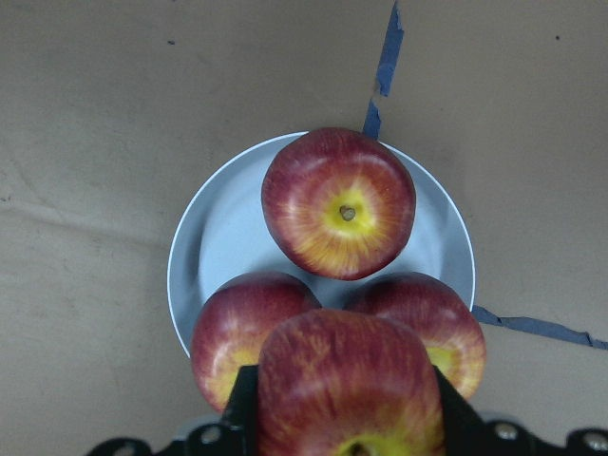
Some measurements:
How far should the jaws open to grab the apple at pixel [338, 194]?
Roughly 7.6 centimetres
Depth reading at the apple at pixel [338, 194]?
Roughly 20.2 centimetres
